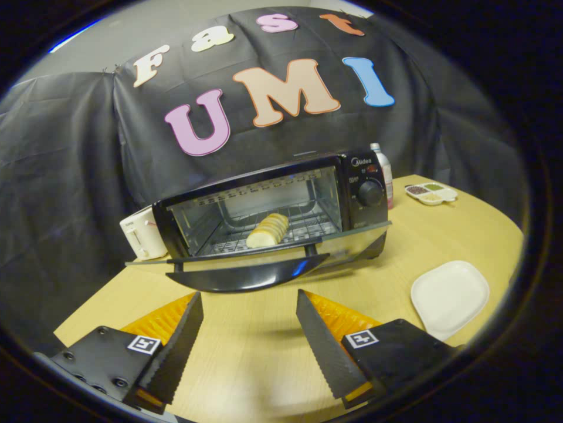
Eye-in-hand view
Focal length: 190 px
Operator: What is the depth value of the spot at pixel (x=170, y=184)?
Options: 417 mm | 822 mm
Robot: 822 mm
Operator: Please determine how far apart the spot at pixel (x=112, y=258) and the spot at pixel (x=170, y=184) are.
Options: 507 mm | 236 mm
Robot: 507 mm
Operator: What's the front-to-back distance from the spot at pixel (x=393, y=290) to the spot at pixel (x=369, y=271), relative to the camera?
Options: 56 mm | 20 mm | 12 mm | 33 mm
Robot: 56 mm
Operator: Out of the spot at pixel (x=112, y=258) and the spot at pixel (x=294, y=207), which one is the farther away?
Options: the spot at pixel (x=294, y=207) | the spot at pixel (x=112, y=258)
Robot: the spot at pixel (x=112, y=258)
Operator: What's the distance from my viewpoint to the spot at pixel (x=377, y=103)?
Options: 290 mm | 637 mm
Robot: 637 mm
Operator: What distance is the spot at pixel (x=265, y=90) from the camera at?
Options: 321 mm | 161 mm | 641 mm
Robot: 641 mm
